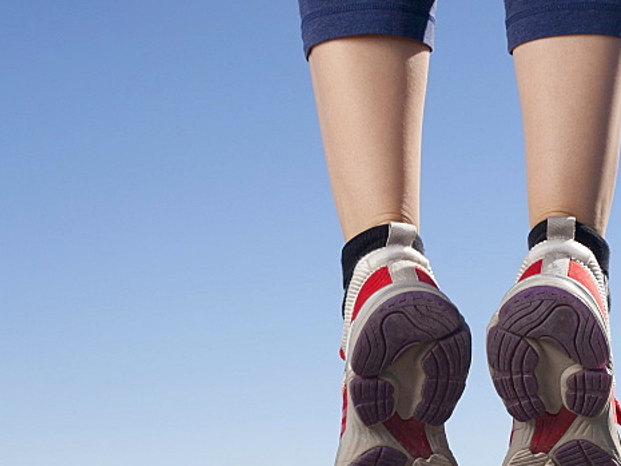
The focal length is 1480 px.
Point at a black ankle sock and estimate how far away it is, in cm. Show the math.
Pixel: (366, 247)
Edge pixels: (341, 263), (420, 237)
Size in pixels = √((420 − 341)² + (263 − 237)²) = 83 px
True size ≈ 5.9 cm
Depth = focal length × true size / size in pixels = 1480 × 5.9 / 83 = 105.2 cm
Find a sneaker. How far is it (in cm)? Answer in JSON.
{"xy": [399, 413], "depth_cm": 103.9}
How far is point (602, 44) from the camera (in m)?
1.006
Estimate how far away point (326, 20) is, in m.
1.030
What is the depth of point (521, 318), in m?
0.992
